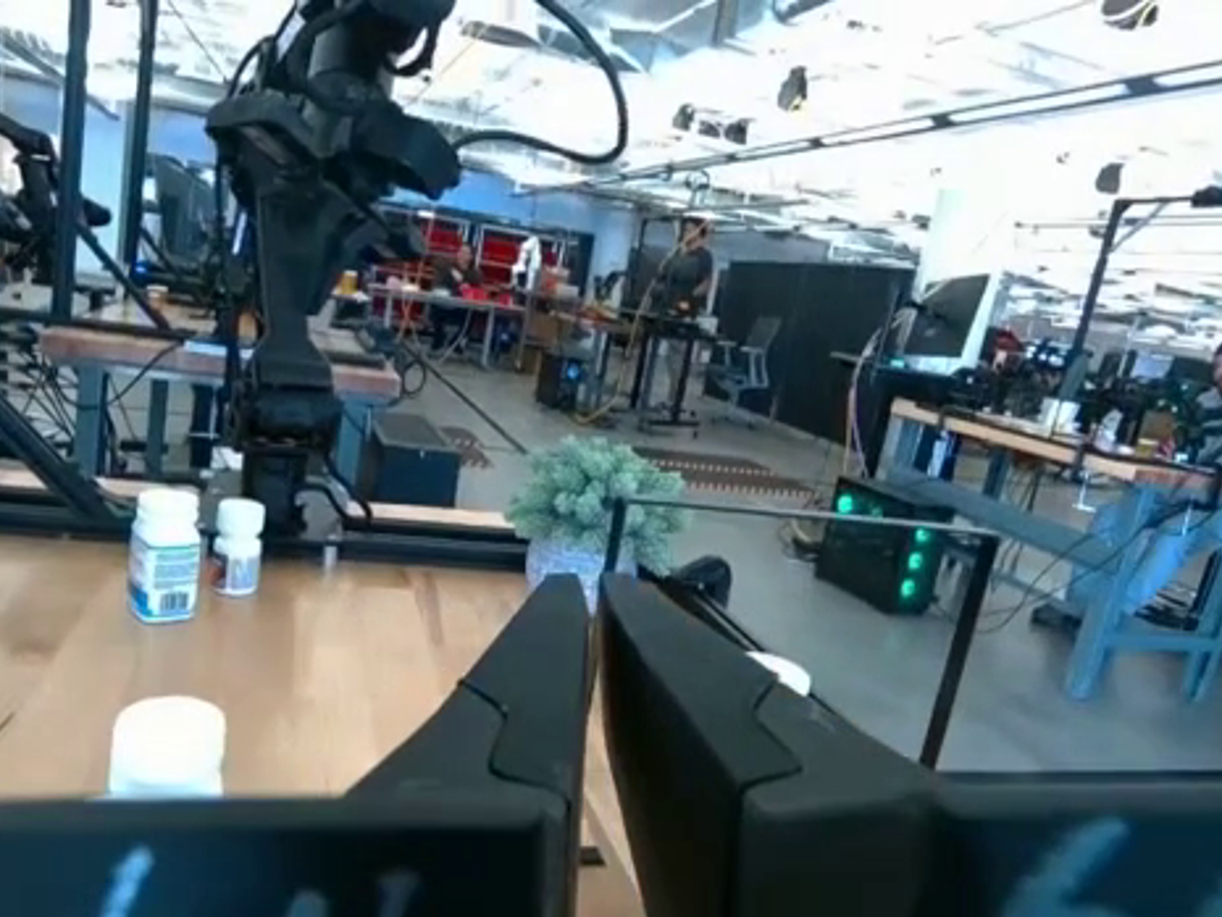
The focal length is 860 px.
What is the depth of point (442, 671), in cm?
57.5
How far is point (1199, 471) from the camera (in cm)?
305.8
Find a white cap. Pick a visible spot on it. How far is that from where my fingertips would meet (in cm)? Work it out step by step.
Where the fingertips would meet: pixel (605, 617), depth: about 10.9 cm
White cap: pixel (169, 742), depth: about 30.2 cm
Ahead = object depth - fingertip depth = 30.2 - 10.9 = 19.3 cm
Right of the fingertips: about -13.6 cm
Down from the fingertips: about 7.8 cm
Straight-line distance = sqrt(ahead^2 + right^2 + down^2) = sqrt(19.3^2 + (-13.6)^2 + 7.8^2) = 24.9 cm
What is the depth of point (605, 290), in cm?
552.1
